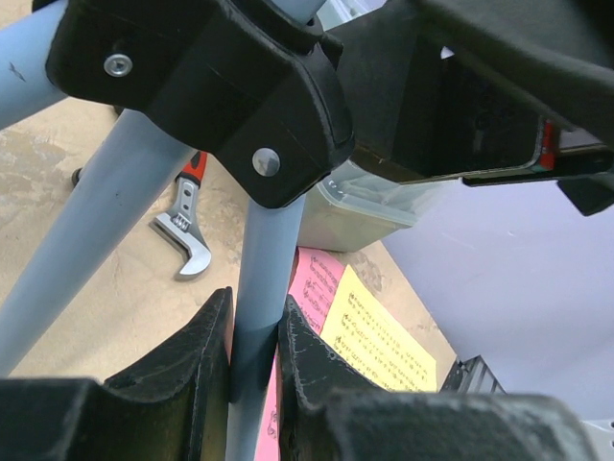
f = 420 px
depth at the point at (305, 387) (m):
0.070
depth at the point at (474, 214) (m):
0.711
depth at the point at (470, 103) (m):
0.152
